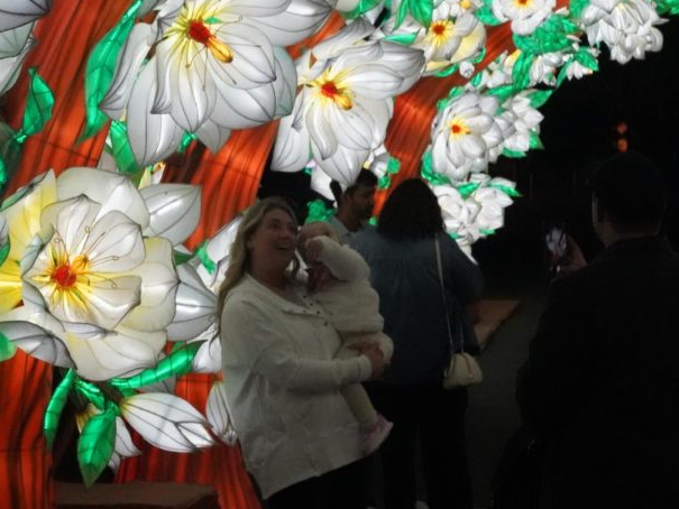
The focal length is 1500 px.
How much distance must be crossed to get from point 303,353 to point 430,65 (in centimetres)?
233

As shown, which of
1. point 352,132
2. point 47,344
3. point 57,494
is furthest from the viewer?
point 57,494

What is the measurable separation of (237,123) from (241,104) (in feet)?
0.08

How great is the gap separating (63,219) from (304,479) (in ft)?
7.73

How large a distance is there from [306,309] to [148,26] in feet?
8.34

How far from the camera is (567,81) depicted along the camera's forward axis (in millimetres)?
24790

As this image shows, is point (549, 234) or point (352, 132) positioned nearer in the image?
point (352, 132)

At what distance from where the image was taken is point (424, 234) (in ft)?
22.1

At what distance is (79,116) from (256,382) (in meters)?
0.95

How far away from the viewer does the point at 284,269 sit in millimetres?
4254

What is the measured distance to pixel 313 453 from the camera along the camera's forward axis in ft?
13.3

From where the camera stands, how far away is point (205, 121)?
1.84 metres

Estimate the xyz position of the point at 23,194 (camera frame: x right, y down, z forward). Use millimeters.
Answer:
(-398, -75, 1877)

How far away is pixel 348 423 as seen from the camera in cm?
417

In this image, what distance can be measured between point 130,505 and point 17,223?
3.58m

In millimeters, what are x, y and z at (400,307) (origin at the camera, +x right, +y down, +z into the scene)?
(267, 234, 6626)

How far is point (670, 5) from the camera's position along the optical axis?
9.26 meters

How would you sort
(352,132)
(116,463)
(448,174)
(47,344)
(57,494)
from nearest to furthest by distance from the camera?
(47,344) → (352,132) → (116,463) → (57,494) → (448,174)

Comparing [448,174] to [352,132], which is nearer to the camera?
[352,132]

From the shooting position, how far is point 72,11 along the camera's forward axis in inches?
135

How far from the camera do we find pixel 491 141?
857 cm

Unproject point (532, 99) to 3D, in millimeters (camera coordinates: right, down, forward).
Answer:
(1480, -1192, 11462)

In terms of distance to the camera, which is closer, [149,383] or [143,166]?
[143,166]
